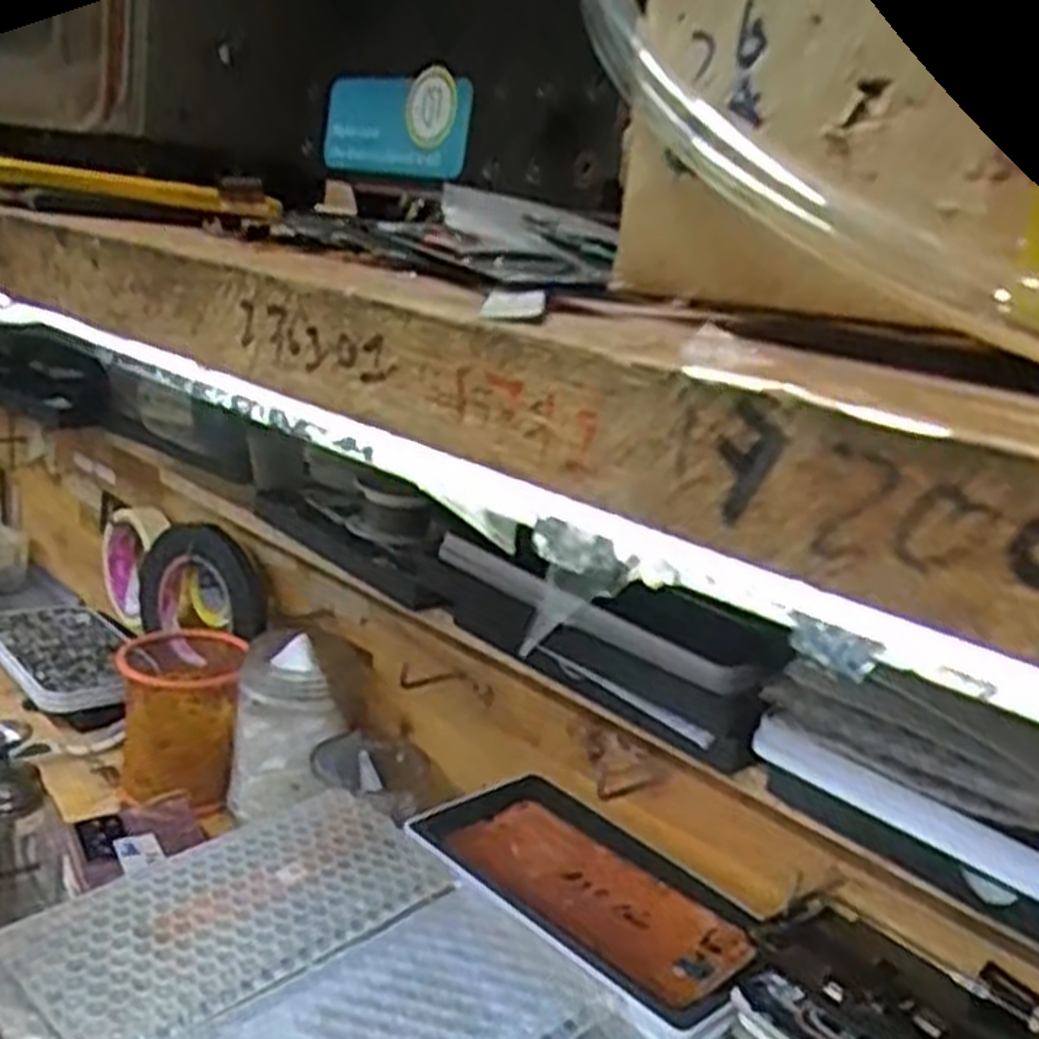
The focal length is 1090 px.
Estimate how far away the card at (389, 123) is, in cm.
29.6
